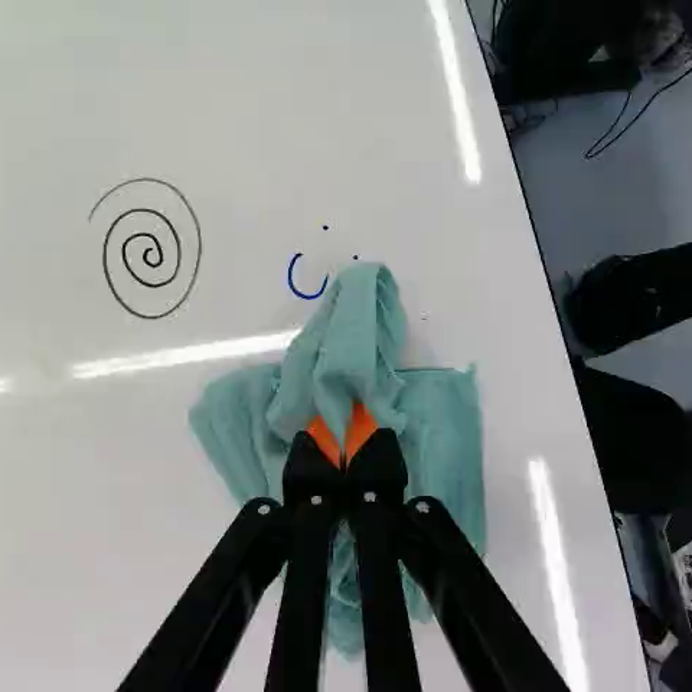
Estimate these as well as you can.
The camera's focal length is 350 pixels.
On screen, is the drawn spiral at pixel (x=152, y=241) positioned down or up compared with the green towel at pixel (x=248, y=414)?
up
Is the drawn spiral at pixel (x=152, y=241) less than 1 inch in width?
no
